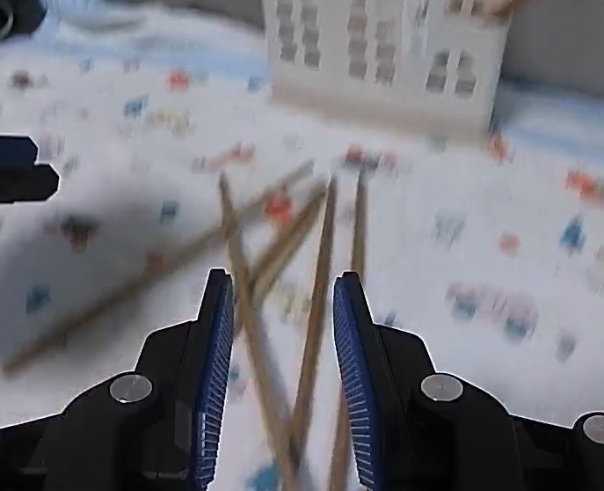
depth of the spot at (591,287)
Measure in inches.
12.1in
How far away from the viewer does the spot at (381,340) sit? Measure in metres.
0.100m
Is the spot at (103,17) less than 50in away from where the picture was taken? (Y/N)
Y
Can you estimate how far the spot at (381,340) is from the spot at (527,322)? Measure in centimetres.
22.9cm
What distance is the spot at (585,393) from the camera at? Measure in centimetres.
26.0cm
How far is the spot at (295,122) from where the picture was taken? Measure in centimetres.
43.9cm
